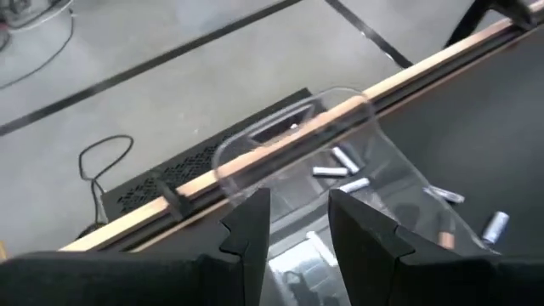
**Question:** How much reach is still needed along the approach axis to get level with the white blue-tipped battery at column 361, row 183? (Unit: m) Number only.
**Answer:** 0.211

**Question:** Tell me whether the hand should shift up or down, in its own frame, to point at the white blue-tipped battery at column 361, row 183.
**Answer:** down

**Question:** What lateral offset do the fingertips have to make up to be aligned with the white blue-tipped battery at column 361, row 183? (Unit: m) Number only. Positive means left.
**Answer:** -0.097

